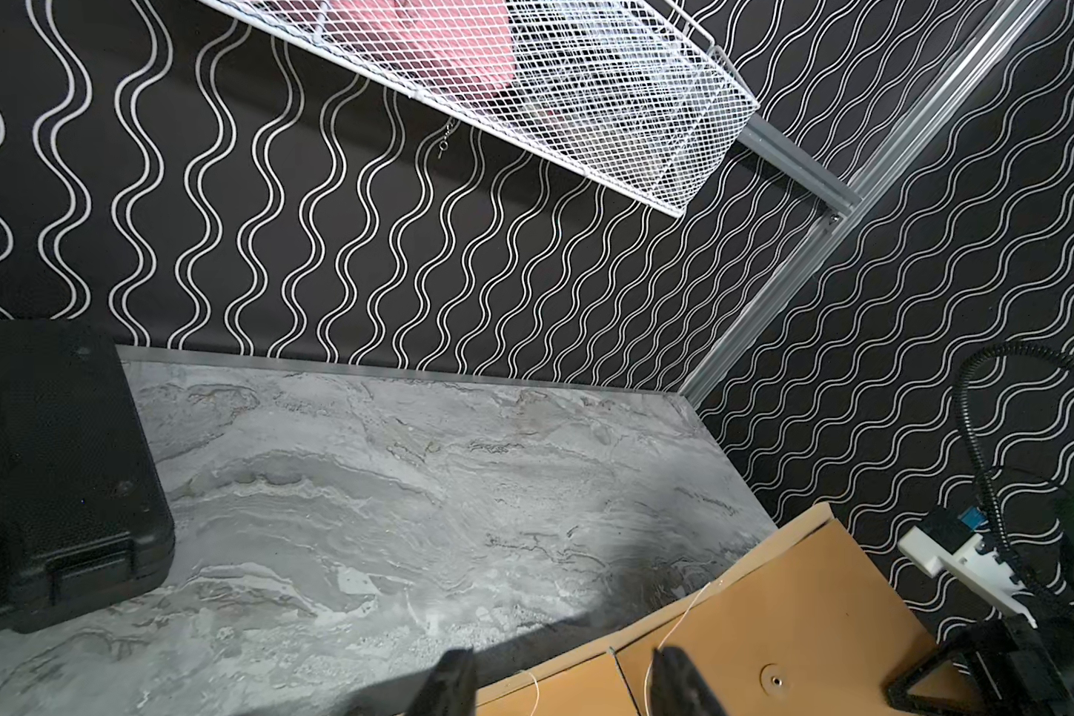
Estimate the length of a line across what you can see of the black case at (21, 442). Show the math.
Physical span ≈ 18.3 cm
Endpoints: (21, 322), (21, 631)
Span in pixels = 631 - 322 = 309 px
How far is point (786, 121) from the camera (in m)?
0.636
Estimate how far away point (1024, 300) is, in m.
0.627
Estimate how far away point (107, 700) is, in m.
0.277
